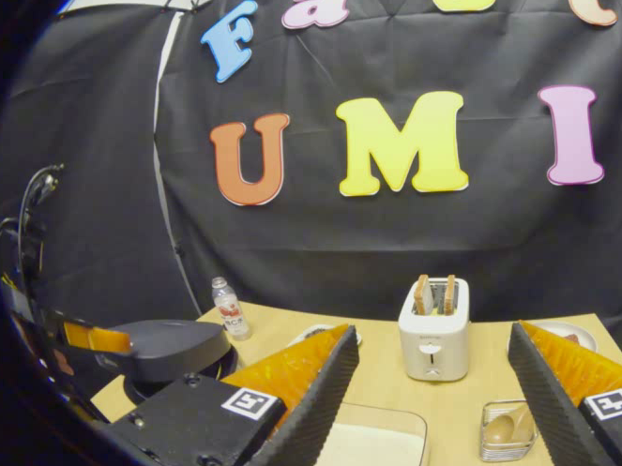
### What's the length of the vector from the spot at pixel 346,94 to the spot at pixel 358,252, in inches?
20.7 in

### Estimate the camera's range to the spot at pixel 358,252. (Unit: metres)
0.856 m

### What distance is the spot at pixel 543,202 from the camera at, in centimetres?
59.2 cm

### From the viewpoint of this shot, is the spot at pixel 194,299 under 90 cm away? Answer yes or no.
No

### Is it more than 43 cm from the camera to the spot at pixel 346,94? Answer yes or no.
Yes

